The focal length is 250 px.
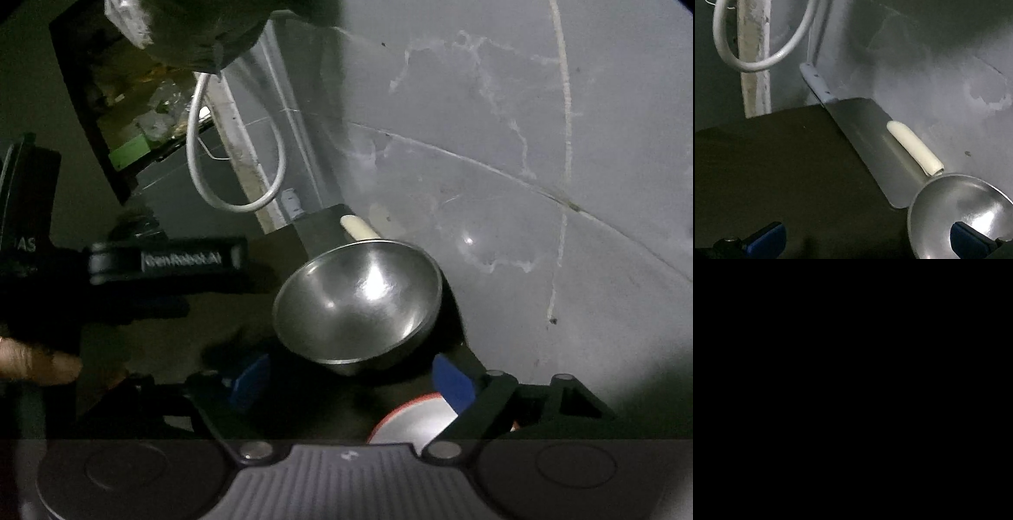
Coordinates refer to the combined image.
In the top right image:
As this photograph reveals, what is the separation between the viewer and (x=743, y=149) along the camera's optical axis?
0.268 metres

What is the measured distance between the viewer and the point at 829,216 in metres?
0.223

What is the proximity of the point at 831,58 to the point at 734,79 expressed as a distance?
1.901 ft

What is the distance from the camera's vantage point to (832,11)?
0.424 m

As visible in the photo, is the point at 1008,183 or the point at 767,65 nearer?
the point at 1008,183

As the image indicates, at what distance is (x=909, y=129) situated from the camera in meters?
0.306

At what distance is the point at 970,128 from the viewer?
23.6cm

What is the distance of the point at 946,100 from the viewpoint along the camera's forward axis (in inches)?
10.04

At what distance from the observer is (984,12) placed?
191 millimetres

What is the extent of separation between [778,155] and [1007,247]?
238mm

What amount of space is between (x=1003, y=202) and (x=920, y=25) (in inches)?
7.98

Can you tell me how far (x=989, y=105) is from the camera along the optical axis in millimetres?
211

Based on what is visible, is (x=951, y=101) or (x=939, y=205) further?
(x=951, y=101)

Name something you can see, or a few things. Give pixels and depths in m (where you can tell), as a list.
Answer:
- flat steel blade [872,146]: 0.295 m
- dark table [745,173]: 0.244 m
- cream handle [914,149]: 0.286 m
- steel bowl [964,218]

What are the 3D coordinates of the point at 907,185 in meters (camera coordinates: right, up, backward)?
(0.056, -0.059, -0.262)

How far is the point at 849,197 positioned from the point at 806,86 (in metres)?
0.405

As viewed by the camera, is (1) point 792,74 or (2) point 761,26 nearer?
(2) point 761,26

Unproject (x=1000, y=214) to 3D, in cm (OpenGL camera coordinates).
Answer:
(13.4, -7.4, -19.7)
